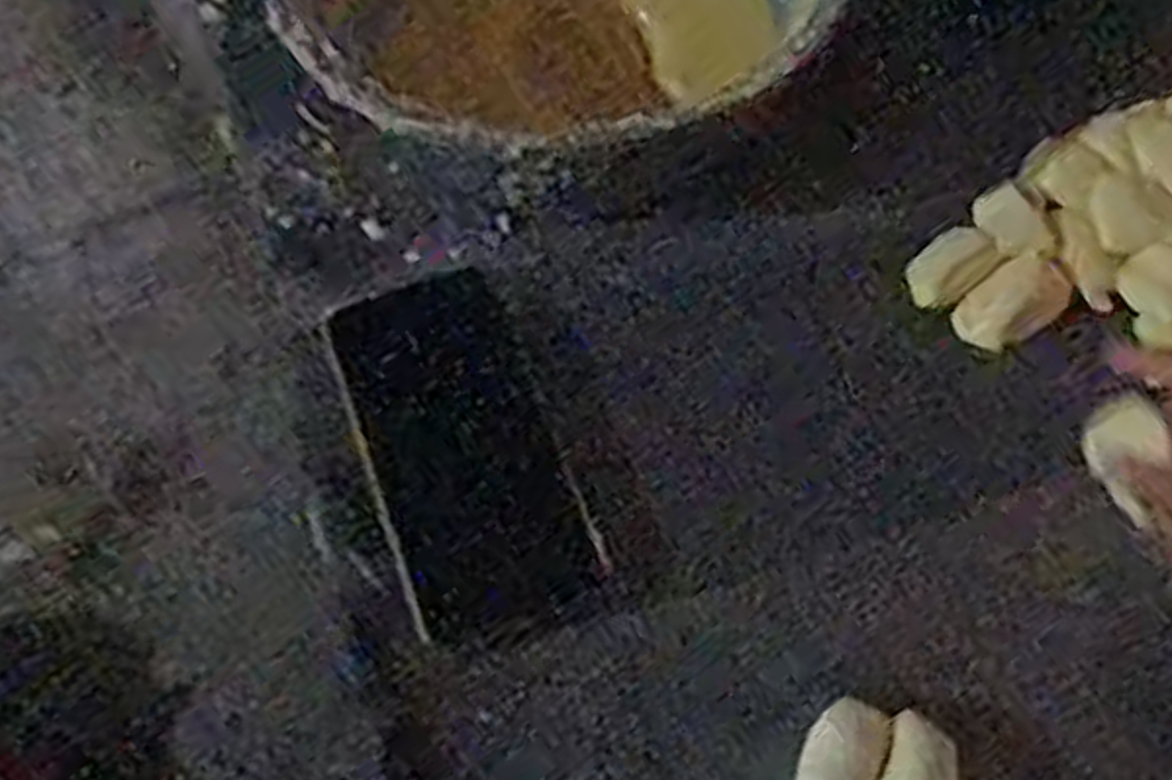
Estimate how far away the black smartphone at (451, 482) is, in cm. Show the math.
Opposite edges: (406, 283), (527, 633)
Physical size across the line of sight ≈ 16.4 cm
Apparent size = √((527 − 406)² + (633 − 283)²) = 370 px
Focal length ≈ 1260 px
Depth = focal length × physical size / apparent size = 1260 × 16.4 / 370 = 55.8 cm
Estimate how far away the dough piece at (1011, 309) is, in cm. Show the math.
Opposite edges: (960, 340), (1060, 269)
Physical size across the line of sight ≈ 5.8 cm
Apparent size = √((1060 − 960)² + (340 − 269)²) = 123 px
Depth = focal length × physical size / apparent size = 1260 × 5.8 / 123 = 59.4 cm
